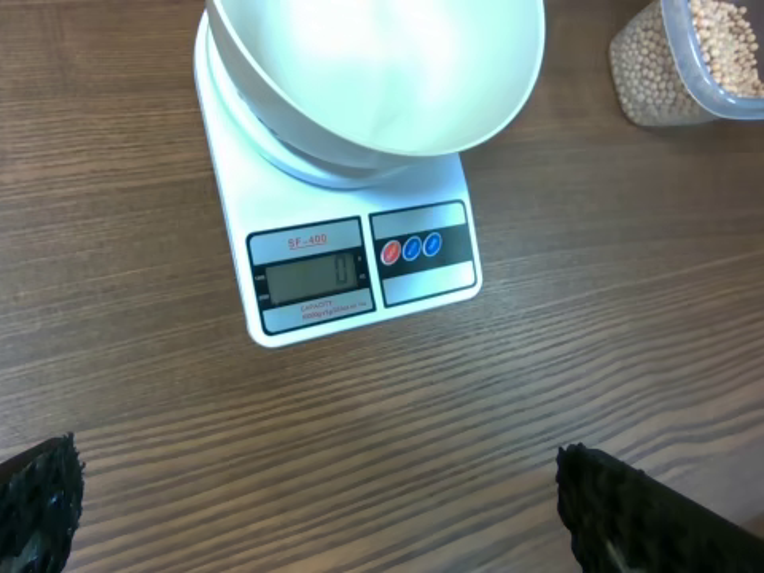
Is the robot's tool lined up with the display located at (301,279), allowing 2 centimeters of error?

no

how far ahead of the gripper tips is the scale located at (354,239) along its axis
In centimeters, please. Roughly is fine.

20 centimeters.

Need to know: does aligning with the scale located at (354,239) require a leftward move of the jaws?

no

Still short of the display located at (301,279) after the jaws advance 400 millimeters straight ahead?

no

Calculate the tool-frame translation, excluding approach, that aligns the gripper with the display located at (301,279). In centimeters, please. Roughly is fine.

Left: 2 centimeters / down: 5 centimeters.

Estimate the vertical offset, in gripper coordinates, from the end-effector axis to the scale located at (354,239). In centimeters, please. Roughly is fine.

Down: 3 centimeters.

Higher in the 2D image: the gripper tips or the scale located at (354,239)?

The scale located at (354,239).

